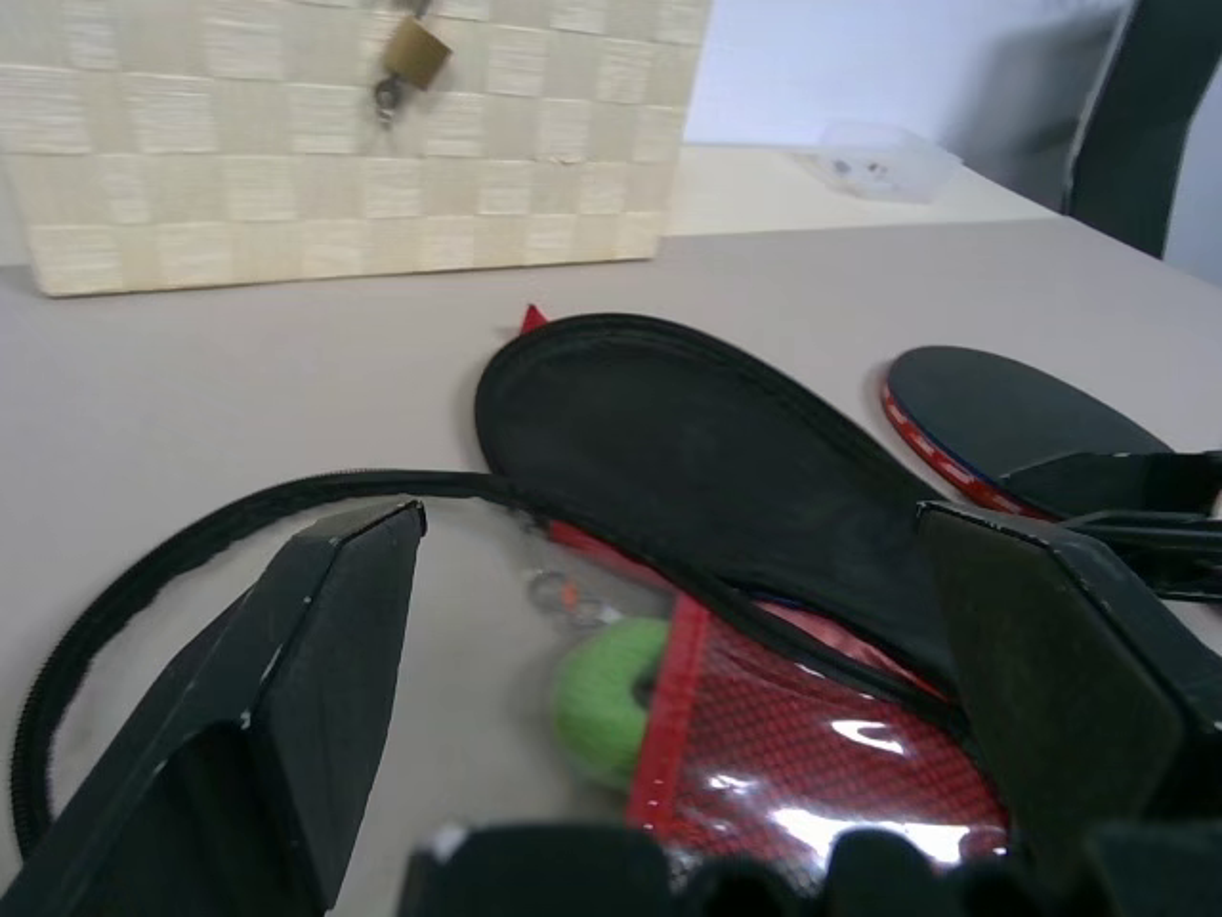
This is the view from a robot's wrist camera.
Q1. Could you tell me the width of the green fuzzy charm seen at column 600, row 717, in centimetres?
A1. 2.5 cm

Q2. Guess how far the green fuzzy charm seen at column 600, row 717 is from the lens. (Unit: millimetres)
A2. 203 mm, roughly.

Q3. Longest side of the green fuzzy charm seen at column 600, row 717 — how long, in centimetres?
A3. 4.7 cm end to end.

